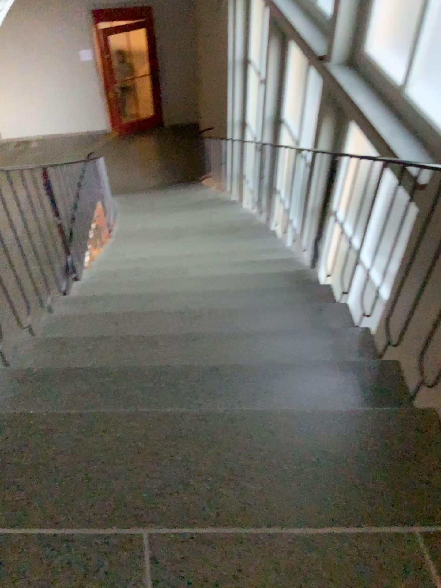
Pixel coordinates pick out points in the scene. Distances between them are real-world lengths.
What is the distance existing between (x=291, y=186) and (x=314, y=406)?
2.79 m

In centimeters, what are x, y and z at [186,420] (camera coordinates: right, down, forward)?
(-11, 42, 157)

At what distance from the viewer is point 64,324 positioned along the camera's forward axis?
8.11 feet

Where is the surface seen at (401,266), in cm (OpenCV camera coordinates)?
(90, -11, 242)

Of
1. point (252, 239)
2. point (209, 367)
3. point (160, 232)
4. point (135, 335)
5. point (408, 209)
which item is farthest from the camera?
point (160, 232)

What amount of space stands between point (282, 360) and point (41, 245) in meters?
1.70

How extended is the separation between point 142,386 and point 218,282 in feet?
4.67

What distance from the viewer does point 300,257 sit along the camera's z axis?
3660mm

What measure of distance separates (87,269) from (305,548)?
2763mm

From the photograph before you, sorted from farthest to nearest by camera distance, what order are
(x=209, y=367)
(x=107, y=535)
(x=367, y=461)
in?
1. (x=209, y=367)
2. (x=367, y=461)
3. (x=107, y=535)

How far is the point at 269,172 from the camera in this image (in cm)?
457

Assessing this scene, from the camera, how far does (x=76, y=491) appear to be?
1404mm

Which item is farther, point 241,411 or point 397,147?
point 397,147

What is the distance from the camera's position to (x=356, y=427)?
1555 millimetres

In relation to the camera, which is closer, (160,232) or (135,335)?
(135,335)

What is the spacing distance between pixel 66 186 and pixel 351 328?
211 centimetres

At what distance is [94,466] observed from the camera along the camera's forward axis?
1457 mm

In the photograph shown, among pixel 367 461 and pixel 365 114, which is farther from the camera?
pixel 365 114

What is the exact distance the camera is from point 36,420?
5.15ft

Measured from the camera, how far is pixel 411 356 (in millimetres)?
2547

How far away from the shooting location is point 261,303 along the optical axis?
2750 mm

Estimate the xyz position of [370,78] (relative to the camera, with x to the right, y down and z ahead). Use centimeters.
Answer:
(99, -138, 322)

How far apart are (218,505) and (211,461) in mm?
129
